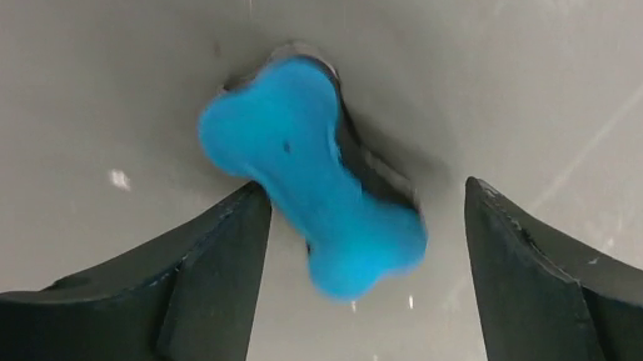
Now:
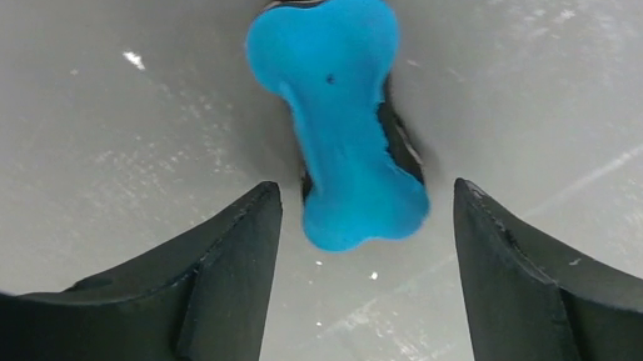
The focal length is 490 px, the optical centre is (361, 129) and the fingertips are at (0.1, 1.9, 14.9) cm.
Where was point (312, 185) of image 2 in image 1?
[309, 246]
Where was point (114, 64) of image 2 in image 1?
[102, 187]
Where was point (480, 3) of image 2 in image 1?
[412, 25]
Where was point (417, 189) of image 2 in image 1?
[409, 220]
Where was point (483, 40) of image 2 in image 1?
[429, 56]
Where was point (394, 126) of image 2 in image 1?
[367, 166]
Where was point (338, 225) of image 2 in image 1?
[346, 274]
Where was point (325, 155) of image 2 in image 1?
[309, 216]
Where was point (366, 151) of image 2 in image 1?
[345, 201]
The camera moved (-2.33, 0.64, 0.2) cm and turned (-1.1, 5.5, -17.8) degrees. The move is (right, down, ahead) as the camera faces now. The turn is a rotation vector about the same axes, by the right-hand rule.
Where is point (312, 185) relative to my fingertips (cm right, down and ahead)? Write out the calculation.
Match in image 1: (309, 246)
Lens distortion: small
Without the rotation = (309, 246) rotated by (1.1, -5.5, 17.8) degrees = (229, 209)
Parallax in x = 229 - 312 = -83 px
Pixels from centre = 229 - 361 = -132 px
Depth = (focal length * move right - pixels from centre * move ahead) / parallax = (490 * (-2.33) - (-132) * 0.2) / (-83) = (-1141.7 - (-26.4)) / (-83) = -1115.3 / (-83) = 13.4 cm
Right of the camera = (x - centre x) * depth / focal length = (312 - 361) * 13.4 / 490 = -1.3 cm
Down from the camera = (y - centre y) * depth / focal length = (185 - 129) * 13.4 / 490 = 1.5 cm
Offset = (right, down, depth) - fingertips = (-1.3, 1.5, 13.4) - (0.1, 1.9, 14.9) = (-1.4, -0.4, -1.5) cm
Would the fingertips close on that exact spot? maybe
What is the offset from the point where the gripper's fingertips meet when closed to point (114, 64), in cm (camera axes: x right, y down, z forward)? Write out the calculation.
Match in image 1: (102, 187)
Lens distortion: small
Without the rotation = (102, 187) rotated by (1.1, -5.5, 17.8) degrees = (35, 87)
Parallax in x = 35 - 114 = -79 px
Pixels from centre = 35 - 361 = -326 px
Depth = (focal length * move right - pixels from centre * move ahead) / parallax = (490 * (-2.33) - (-326) * 0.2) / (-79) = (-1141.7 - (-65.2)) / (-79) = -1076.5 / (-79) = 13.6 cm
Right of the camera = (x - centre x) * depth / focal length = (114 - 361) * 13.6 / 490 = -6.9 cm
Down from the camera = (y - centre y) * depth / focal length = (64 - 129) * 13.6 / 490 = -1.8 cm
Offset = (right, down, depth) - fingertips = (-6.9, -1.8, 13.6) - (0.1, 1.9, 14.9) = (-7.0, -3.7, -1.3) cm
Would the fingertips close on that exact spot? no
